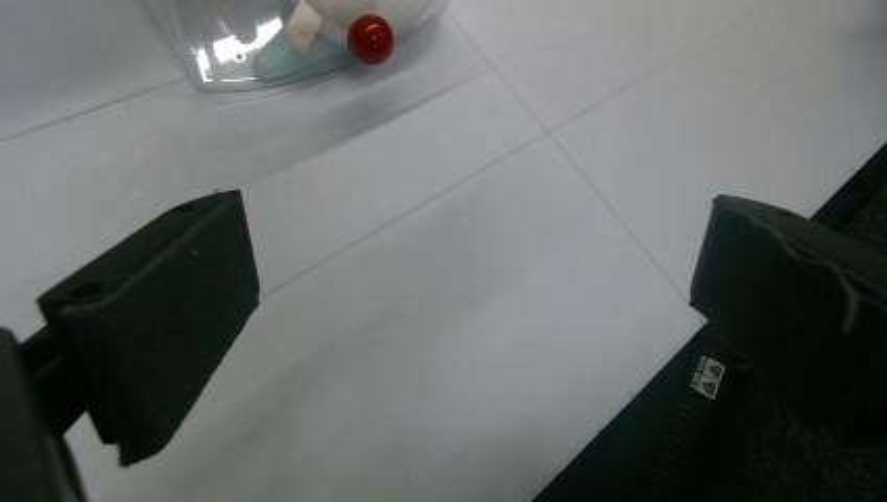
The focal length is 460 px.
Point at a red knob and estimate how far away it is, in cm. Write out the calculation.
Pixel: (371, 36)
Edge pixels: (348, 39), (394, 39)
Apparent span = 394 − 348 = 46 px
Physical span ≈ 1.6 cm
Distance from the camera = focal length × physical span / apparent span = 460 × 1.6 / 46 = 16.0 cm
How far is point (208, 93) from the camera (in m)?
0.175
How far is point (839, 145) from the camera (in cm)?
25.5
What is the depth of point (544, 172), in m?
0.200
